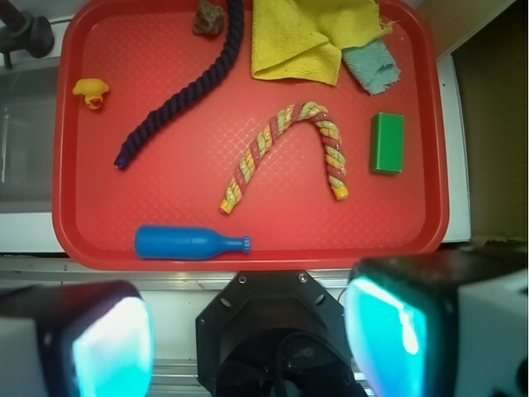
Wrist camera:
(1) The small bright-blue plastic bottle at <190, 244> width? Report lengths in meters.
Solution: 0.030 meters
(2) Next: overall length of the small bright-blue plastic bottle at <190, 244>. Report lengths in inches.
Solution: 4.2 inches
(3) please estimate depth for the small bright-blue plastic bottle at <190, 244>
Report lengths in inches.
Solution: 9.7 inches
